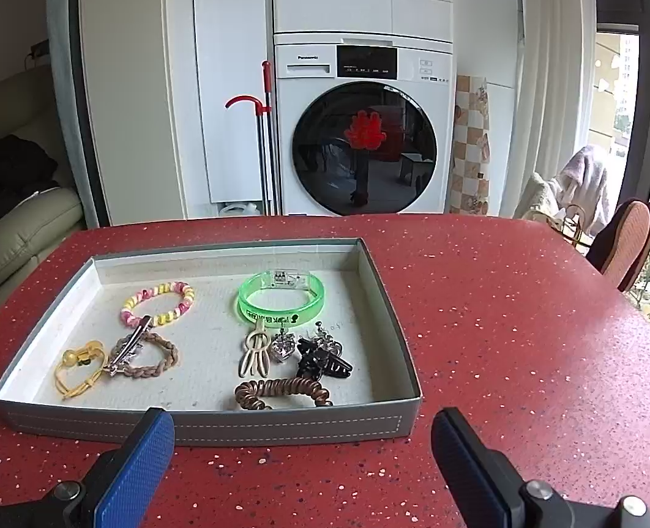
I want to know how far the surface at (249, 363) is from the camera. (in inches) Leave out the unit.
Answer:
10.4
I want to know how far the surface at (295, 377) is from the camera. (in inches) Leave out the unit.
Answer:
10.0
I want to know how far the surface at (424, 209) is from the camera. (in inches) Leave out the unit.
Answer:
53.9
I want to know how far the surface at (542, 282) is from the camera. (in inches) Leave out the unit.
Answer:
15.0
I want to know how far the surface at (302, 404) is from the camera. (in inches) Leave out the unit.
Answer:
9.2
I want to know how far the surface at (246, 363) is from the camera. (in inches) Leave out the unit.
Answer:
10.3
